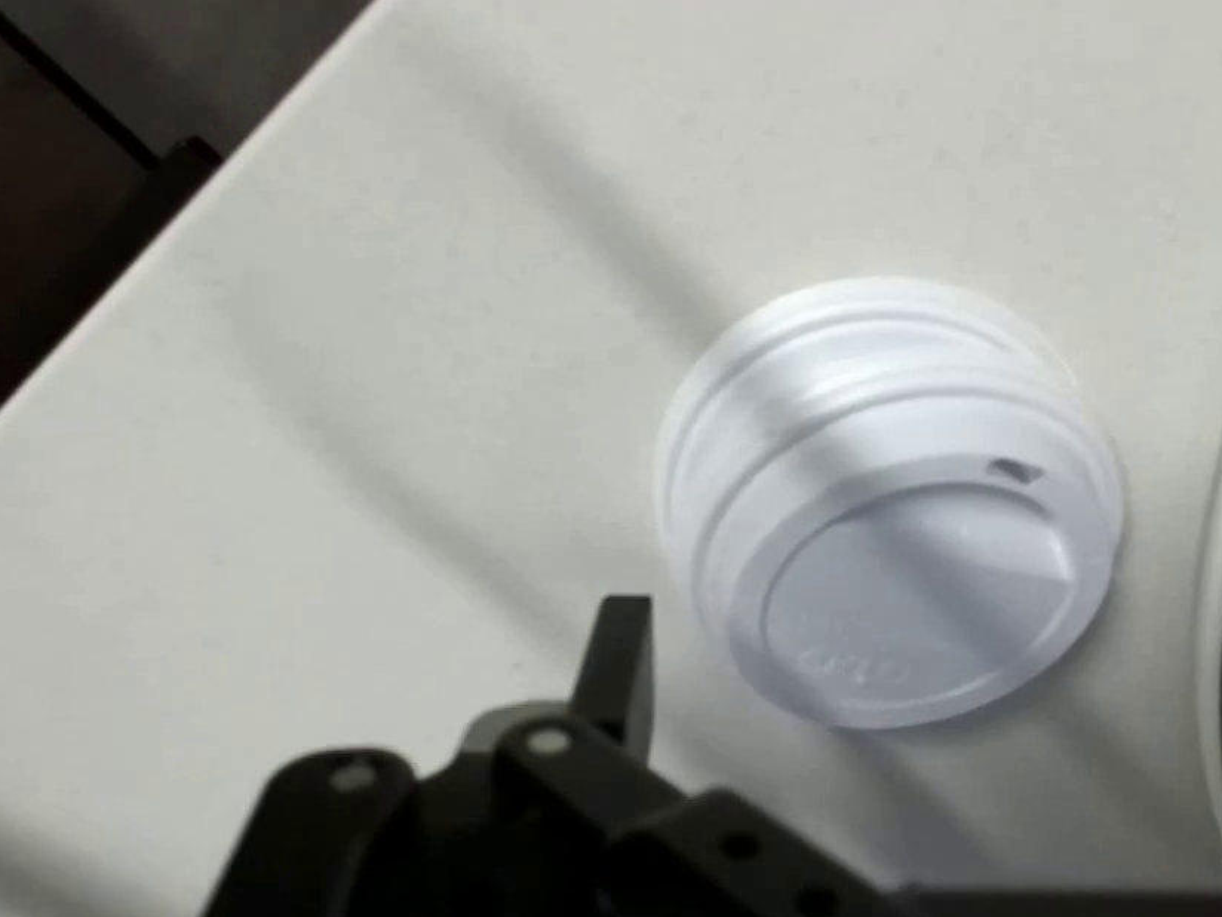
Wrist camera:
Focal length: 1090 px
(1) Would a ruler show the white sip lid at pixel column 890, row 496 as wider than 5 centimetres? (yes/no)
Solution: yes
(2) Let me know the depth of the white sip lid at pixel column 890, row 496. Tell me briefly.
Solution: 19.2 centimetres from the camera.
